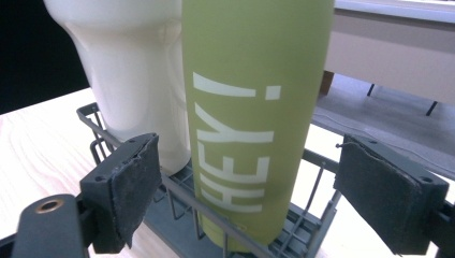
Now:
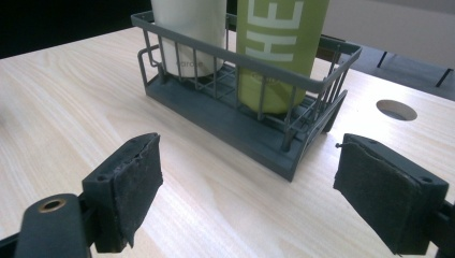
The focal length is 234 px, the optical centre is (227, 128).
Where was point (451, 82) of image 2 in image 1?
[440, 110]
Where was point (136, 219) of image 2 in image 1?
on the gripper
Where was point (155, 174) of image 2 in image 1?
on the gripper
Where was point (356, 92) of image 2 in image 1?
hidden
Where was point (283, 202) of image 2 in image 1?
out of view
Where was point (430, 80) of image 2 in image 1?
[420, 108]
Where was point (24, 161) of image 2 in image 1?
out of view
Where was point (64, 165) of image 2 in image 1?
out of view
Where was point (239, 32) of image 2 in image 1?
[194, 167]
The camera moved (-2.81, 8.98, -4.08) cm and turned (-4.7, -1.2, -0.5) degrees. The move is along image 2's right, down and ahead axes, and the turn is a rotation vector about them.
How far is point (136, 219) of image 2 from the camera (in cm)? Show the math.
In image 1: it moves with the camera, so can't triangulate
Estimated depth ≈ 7.6 cm
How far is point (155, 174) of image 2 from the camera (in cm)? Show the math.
In image 1: it moves with the camera, so can't triangulate
Estimated depth ≈ 8.9 cm
